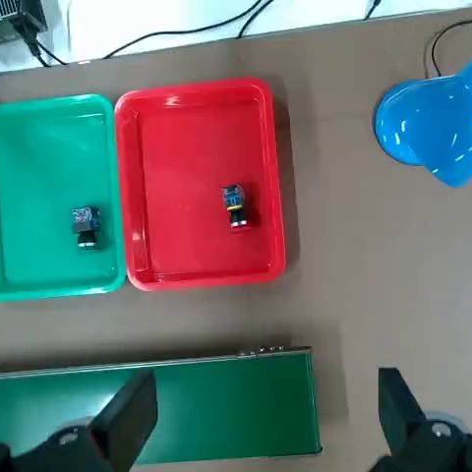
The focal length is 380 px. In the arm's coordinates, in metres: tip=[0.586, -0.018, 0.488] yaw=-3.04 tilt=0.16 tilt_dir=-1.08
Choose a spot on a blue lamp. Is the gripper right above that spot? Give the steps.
Blue lamp: pixel (438, 123)
Where the gripper would land: (305, 278)
Gap right in the picture ≈ 0.126 m
Gap up in the picture ≈ 0.158 m
Picture right, in the arm's axes = (cos(yaw), sin(yaw)) = (cos(-3.04), sin(-3.04)) = (-0.995, -0.101)
Picture up, in the arm's axes = (-sin(yaw), cos(yaw)) = (0.101, -0.995)
Move = gap right * picture right + gap up * picture up = 0.126 * (-0.995, -0.101) + 0.158 * (0.101, -0.995) = (-0.109, -0.170) m
New position = tip + move = (0.586, -0.018) + (-0.109, -0.170) = (0.477, -0.188) m
Distance to move = sqrt((-0.109)^2 + (-0.170)^2) = 0.202 m
Lined up (within 0.02 m)? 0.202 >= 0.02, so no
